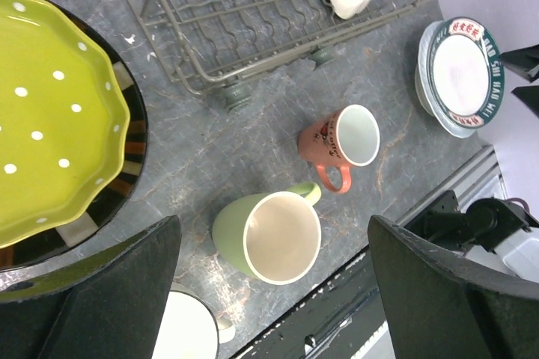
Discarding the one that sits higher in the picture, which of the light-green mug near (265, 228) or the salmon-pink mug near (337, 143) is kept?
The light-green mug.

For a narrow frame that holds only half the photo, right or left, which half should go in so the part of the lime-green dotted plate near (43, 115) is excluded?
Right.

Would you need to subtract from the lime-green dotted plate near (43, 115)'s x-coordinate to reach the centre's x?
No.

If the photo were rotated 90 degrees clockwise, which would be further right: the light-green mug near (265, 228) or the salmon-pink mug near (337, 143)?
The salmon-pink mug.

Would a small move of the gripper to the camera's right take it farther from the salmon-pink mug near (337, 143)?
No.

